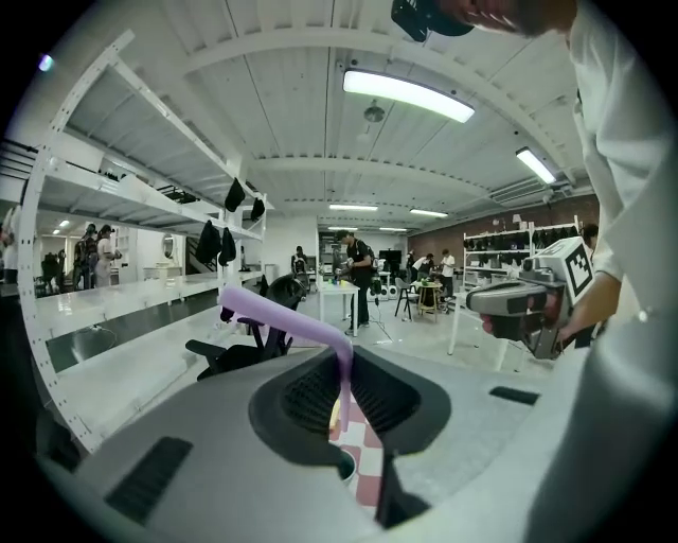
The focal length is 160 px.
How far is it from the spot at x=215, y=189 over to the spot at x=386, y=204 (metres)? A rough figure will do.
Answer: 4.1
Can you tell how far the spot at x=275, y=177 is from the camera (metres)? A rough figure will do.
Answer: 2.8
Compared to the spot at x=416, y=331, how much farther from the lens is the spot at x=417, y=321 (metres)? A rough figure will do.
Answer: 0.4
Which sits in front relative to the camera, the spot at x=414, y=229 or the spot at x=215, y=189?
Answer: spot at x=215, y=189
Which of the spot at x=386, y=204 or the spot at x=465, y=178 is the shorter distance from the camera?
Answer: spot at x=465, y=178
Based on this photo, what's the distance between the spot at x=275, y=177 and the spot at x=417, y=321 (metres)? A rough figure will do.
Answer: 3.9
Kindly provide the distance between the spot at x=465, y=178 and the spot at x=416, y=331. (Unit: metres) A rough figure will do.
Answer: 3.1
